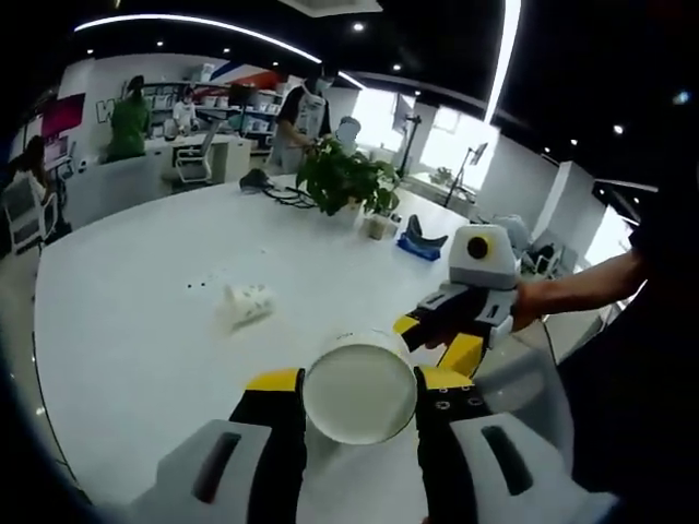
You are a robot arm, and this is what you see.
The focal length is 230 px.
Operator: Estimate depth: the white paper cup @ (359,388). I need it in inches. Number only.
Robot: 3.4
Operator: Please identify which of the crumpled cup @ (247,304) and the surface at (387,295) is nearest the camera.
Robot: crumpled cup @ (247,304)
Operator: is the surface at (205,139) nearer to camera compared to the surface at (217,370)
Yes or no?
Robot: no
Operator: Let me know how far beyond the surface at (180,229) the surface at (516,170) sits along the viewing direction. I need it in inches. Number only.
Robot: 141.5
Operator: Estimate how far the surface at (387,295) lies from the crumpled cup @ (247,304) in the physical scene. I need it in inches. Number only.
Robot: 14.1
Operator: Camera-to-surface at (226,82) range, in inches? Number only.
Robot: 135.3
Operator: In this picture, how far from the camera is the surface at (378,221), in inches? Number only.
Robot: 34.5
